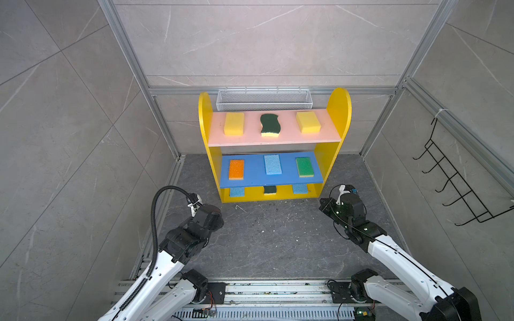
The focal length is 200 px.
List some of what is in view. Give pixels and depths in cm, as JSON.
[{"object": "orange sponge", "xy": [236, 167], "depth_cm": 95.6}, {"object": "yellow shelf with coloured boards", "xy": [278, 155], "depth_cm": 100.6}]
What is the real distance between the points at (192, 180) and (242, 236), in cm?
44.3
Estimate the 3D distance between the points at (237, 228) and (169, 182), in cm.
53.4
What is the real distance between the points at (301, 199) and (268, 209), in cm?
18.4
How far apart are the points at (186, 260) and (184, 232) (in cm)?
6.9
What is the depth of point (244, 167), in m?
0.968
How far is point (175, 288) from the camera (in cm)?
60.4
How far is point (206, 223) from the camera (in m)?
0.545
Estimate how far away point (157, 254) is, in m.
0.468
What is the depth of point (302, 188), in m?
1.033
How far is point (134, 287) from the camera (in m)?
0.429
